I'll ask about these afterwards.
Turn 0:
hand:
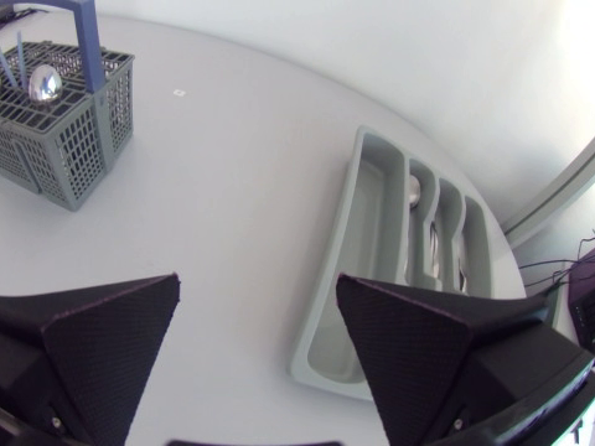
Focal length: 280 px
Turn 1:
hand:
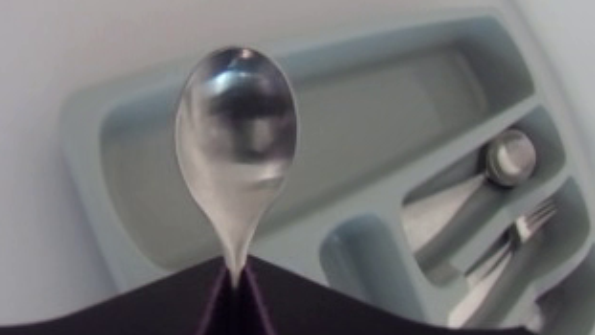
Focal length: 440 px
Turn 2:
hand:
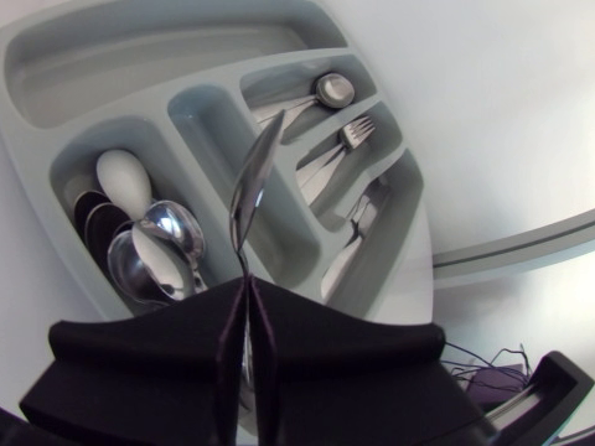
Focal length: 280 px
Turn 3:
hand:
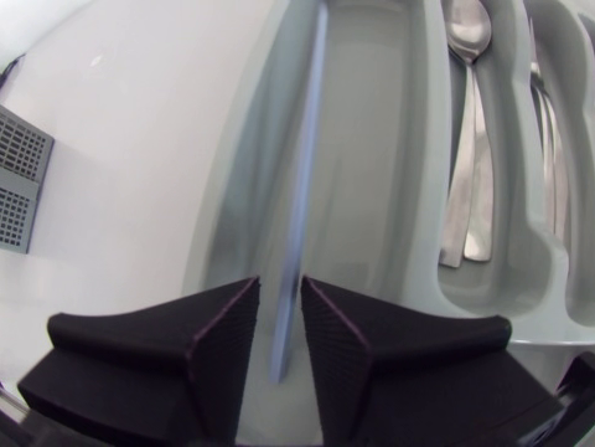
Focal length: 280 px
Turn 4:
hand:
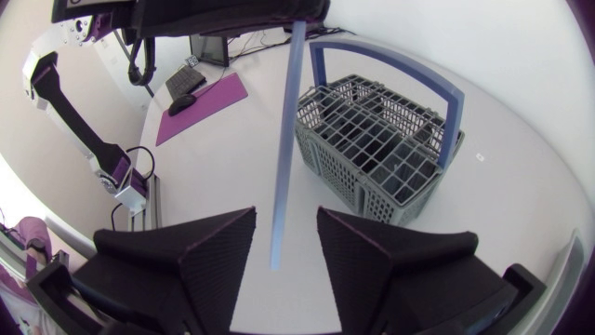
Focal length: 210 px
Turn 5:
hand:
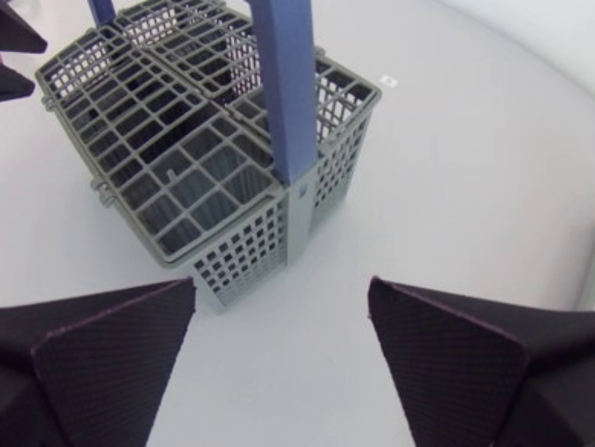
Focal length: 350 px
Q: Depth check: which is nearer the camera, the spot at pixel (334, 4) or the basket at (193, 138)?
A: The basket at (193, 138).
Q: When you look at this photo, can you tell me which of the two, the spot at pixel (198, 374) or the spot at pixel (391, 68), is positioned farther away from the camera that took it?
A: The spot at pixel (391, 68).
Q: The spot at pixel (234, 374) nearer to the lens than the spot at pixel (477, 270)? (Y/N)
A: Y.
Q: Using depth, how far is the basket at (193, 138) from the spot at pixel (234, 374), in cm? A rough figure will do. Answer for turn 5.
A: About 16 centimetres.
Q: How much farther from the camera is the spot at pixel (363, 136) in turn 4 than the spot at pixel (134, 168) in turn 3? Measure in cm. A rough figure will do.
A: 6 centimetres.
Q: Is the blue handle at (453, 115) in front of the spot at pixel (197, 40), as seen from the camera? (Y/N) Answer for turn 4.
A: Y.
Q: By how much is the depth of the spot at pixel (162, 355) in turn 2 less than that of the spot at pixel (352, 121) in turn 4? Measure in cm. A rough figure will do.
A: 23 centimetres.
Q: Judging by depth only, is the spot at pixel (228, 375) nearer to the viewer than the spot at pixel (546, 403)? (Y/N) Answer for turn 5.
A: N.
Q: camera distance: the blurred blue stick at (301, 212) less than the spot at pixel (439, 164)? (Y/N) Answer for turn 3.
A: N.
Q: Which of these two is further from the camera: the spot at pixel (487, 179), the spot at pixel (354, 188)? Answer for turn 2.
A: The spot at pixel (487, 179).
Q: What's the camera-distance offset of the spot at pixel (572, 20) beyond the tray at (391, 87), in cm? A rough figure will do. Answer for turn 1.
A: About 19 centimetres.
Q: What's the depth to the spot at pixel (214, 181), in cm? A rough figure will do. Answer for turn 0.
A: About 33 centimetres.
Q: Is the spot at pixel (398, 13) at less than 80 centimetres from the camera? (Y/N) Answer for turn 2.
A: Y.
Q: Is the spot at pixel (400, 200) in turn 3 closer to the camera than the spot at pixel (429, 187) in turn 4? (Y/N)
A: Y.
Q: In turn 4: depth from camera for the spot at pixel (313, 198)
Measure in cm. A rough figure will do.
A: About 34 centimetres.
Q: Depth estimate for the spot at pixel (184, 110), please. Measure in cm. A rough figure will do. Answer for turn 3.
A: About 19 centimetres.
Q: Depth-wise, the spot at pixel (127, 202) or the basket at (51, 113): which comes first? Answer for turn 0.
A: The basket at (51, 113).
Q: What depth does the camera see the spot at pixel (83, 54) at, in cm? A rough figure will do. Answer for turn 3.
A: About 27 centimetres.
